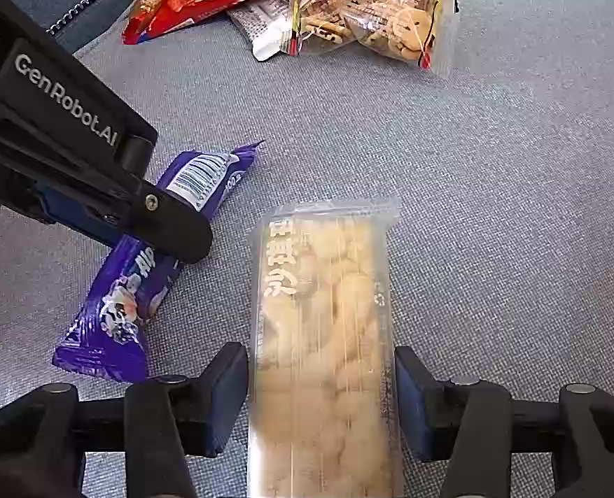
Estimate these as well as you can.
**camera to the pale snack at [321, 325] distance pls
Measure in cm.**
13.9 cm.

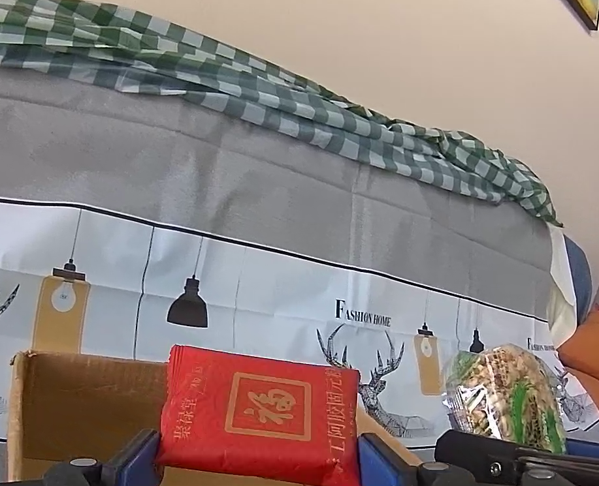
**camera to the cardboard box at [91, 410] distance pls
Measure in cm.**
34.0 cm.

